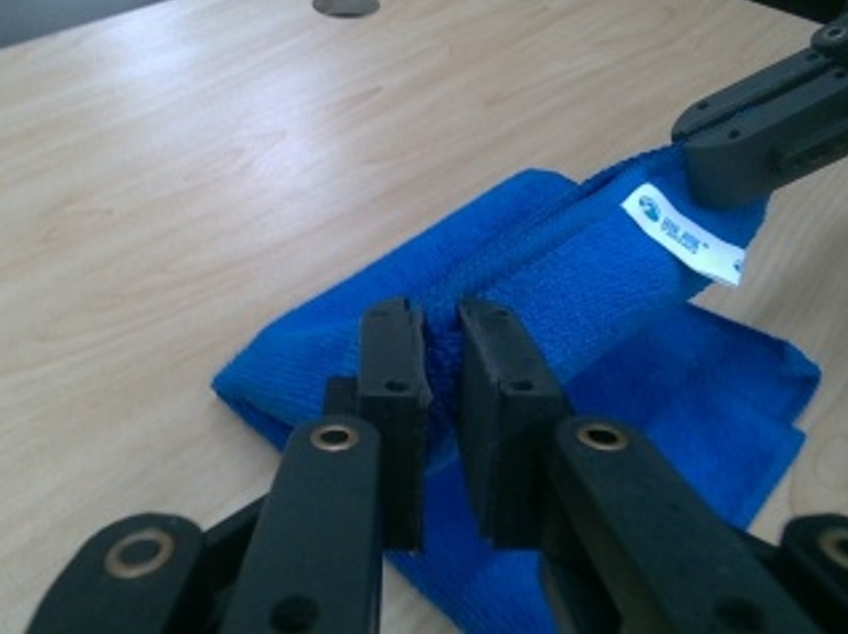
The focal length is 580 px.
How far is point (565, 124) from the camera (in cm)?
32.8
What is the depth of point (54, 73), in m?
0.34
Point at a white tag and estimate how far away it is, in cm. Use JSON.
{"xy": [707, 252], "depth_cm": 15.0}
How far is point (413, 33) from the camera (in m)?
0.39
